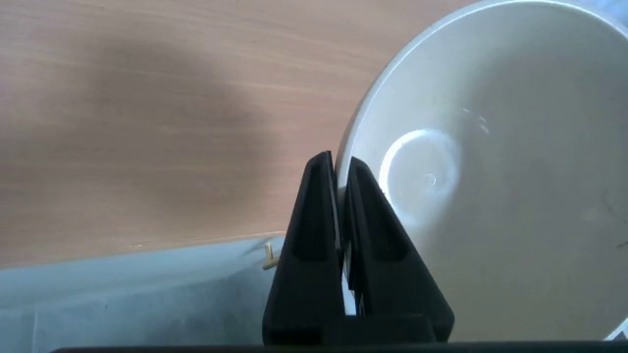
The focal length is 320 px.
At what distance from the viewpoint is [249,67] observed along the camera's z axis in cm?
31.3

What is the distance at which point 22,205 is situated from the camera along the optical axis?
18.3 cm

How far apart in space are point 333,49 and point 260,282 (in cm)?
80.7

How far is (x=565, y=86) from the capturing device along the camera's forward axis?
14.5 cm

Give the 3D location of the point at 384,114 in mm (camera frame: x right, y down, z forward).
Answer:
(32, -30, 141)

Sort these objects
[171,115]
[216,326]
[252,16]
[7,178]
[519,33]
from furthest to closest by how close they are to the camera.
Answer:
[216,326]
[252,16]
[171,115]
[7,178]
[519,33]

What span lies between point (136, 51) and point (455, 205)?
0.270 meters

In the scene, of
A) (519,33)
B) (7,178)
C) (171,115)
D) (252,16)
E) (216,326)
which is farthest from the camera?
(216,326)

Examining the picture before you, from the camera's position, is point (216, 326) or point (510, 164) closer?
point (510, 164)

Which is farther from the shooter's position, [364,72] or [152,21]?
[364,72]

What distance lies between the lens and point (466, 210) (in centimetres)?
17.2

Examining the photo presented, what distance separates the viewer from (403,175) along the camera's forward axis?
166mm

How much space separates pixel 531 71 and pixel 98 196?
25.5cm

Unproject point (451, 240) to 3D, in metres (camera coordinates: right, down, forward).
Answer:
(0.074, 0.032, 0.170)

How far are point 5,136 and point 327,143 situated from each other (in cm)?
23.9

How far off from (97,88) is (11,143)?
6.6 cm

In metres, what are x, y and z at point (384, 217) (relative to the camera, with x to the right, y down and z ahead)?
(0.020, 0.010, 0.088)

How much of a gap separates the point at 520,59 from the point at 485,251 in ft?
0.313

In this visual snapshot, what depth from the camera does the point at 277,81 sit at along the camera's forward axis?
0.321 meters

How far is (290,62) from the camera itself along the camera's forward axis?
1.124 feet

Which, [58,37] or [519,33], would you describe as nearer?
[519,33]

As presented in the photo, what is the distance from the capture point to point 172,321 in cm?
86.4

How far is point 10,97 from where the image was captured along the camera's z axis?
204 millimetres
